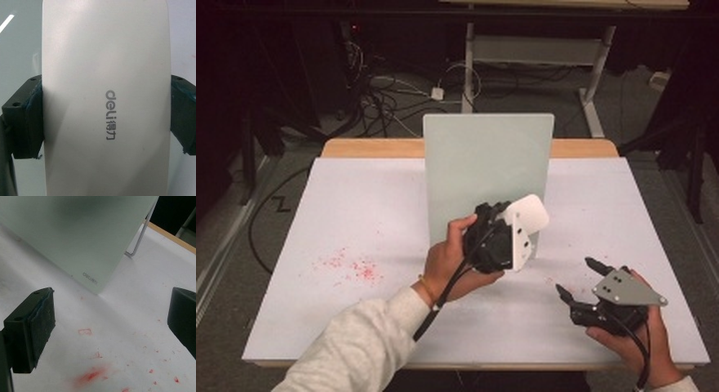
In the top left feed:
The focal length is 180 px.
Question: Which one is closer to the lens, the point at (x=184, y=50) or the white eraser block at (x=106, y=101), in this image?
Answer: the white eraser block at (x=106, y=101)

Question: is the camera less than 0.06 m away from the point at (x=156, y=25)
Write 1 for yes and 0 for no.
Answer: 0

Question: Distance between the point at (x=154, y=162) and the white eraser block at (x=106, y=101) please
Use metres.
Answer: 0.041 m

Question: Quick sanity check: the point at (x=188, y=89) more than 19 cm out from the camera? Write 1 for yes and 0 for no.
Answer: 0

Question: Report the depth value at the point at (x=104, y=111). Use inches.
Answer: 3.5 in

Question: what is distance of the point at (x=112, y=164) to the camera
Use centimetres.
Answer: 9.1 cm

